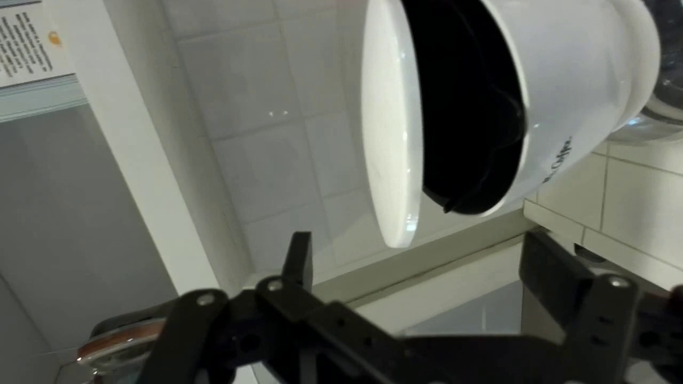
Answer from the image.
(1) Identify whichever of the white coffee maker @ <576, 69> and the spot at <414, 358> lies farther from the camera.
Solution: the white coffee maker @ <576, 69>
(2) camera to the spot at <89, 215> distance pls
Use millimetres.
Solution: about 421 mm
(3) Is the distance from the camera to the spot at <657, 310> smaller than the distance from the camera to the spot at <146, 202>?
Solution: yes
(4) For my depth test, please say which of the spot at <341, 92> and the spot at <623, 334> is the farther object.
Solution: the spot at <341, 92>
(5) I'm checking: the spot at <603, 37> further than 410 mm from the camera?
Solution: no
